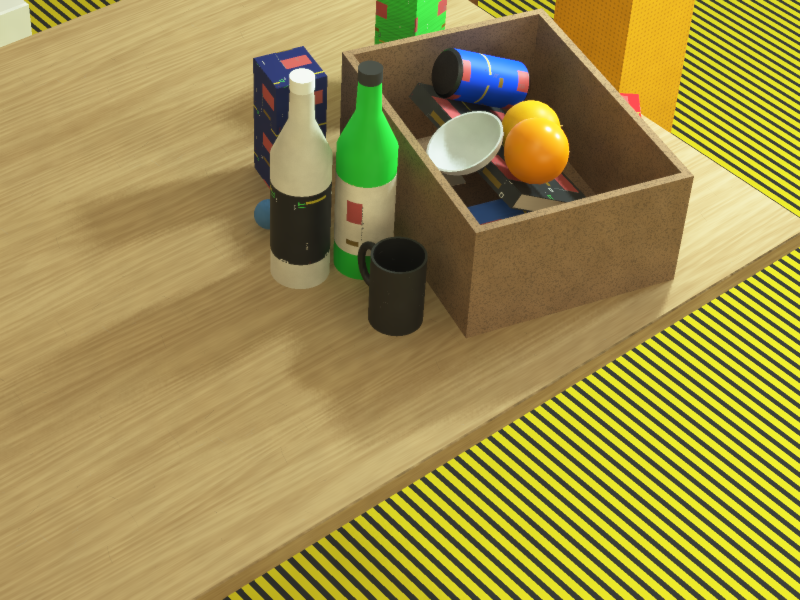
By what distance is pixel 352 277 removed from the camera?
2299mm

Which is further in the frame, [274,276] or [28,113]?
[28,113]

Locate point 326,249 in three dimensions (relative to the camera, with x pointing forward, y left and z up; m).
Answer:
(2.263, 0.092, 0.064)

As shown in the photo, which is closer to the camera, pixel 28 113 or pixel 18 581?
pixel 18 581

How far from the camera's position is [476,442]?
6.988ft

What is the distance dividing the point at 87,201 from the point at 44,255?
11.9 cm

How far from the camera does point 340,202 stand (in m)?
2.234

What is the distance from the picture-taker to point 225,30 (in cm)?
270.5

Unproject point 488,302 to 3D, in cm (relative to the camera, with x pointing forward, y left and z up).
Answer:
(220.2, -10.8, -0.3)

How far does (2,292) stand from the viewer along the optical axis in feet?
7.384

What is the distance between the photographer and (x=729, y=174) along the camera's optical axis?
2498 mm

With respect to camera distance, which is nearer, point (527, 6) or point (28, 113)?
point (28, 113)

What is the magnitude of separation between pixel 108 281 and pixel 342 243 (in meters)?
0.300

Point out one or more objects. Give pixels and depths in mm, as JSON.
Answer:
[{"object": "bottle", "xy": [300, 192], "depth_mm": 2176}, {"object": "mug", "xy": [395, 284], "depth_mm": 2167}]

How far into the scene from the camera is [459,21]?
9.030ft

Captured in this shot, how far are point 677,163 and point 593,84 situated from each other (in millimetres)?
203

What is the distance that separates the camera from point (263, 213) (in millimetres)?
2338

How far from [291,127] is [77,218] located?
1.252 ft
